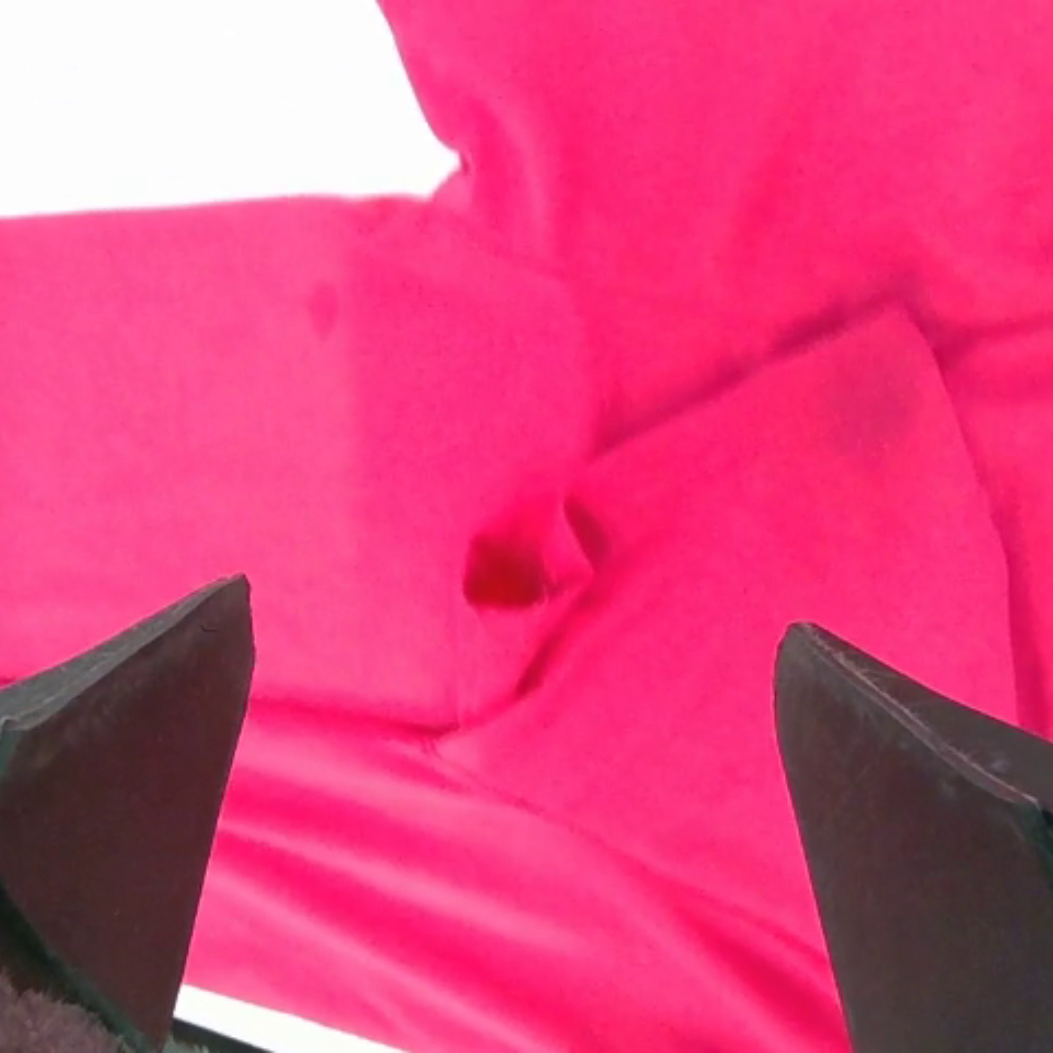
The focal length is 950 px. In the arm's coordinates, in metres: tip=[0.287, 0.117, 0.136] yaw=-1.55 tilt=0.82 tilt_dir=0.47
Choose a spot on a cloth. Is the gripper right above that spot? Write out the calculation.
Cloth: pixel (854, 334)
Going straight down, the gripper lands at: (696, 530)
Offset right in the picture ~ 0.038 m
Offset up in the picture ~ 0.051 m
Picture right, in the arm's axes = (cos(yaw), sin(yaw)) = (cos(-1.55), sin(-1.55)) = (0.021, -1.000)
Picture up, in the arm's axes = (-sin(yaw), cos(yaw)) = (1.000, 0.021)
Move = offset right * picture right + offset up * picture up = 0.038 * (0.021, -1.000) + 0.051 * (1.000, 0.021) = (0.052, -0.037) m
Target = tip + move = (0.287, 0.117) + (0.052, -0.037) = (0.339, 0.080) m
Distance to move = sqrt(0.052**2 + (-0.037)**2) = 0.064 m
Lined up (within 0.02 m)? 0.064 >= 0.02, so no
